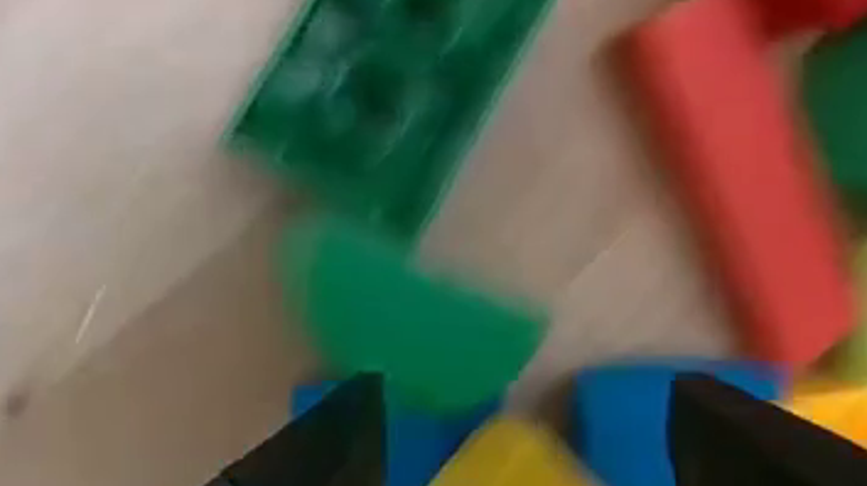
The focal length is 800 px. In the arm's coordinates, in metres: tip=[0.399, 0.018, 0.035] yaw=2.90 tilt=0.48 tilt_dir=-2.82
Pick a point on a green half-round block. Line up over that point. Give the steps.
Green half-round block: pixel (404, 322)
Where the gripper would land: (475, 396)
Gap right in the picture ~ -0.011 m
Gap up in the picture ~ 0.012 m
Picture right, in the arm's axes = (cos(yaw), sin(yaw)) = (cos(2.90), sin(2.90)) = (-0.971, 0.239)
Picture up, in the arm's axes = (-sin(yaw), cos(yaw)) = (-0.239, -0.971)
Move = gap right * picture right + gap up * picture up = -0.011 * (-0.971, 0.239) + 0.012 * (-0.239, -0.971) = (0.008, -0.014) m
Goal = tip + move = (0.399, 0.018) + (0.008, -0.014) = (0.407, 0.004) m
Distance to move = sqrt(0.008**2 + (-0.014)**2) = 0.016 m
Lined up before moving (within 0.02 m)? 0.016 < 0.02, so yes
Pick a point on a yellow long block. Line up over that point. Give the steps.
Yellow long block: pixel (846, 408)
Where the gripper would land: (475, 396)
Gap right in the picture ~ 0.083 m
Gap up in the picture ~ -0.011 m
Picture right, in the arm's axes = (cos(yaw), sin(yaw)) = (cos(2.90), sin(2.90)) = (-0.971, 0.239)
Picture up, in the arm's axes = (-sin(yaw), cos(yaw)) = (-0.239, -0.971)
Move = gap right * picture right + gap up * picture up = 0.083 * (-0.971, 0.239) + (-0.011) * (-0.239, -0.971) = (-0.078, 0.031) m
Goal = tip + move = (0.399, 0.018) + (-0.078, 0.031) = (0.321, 0.049) m
Distance to move = sqrt((-0.078)**2 + 0.031**2) = 0.084 m
Lined up before moving (within 0.02 m)? 0.084 >= 0.02, so no
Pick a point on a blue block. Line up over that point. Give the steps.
Blue block: pixel (622, 391)
Where the gripper would land: (475, 396)
Gap right in the picture ~ 0.032 m
Gap up in the picture ~ -0.004 m
Picture right, in the arm's axes = (cos(yaw), sin(yaw)) = (cos(2.90), sin(2.90)) = (-0.971, 0.239)
Picture up, in the arm's axes = (-sin(yaw), cos(yaw)) = (-0.239, -0.971)
Move = gap right * picture right + gap up * picture up = 0.032 * (-0.971, 0.239) + (-0.004) * (-0.239, -0.971) = (-0.030, 0.012) m
Goal = tip + move = (0.399, 0.018) + (-0.030, 0.012) = (0.369, 0.030) m
Distance to move = sqrt((-0.030)**2 + 0.012**2) = 0.032 m
Lined up before moving (within 0.02 m)? 0.032 >= 0.02, so no
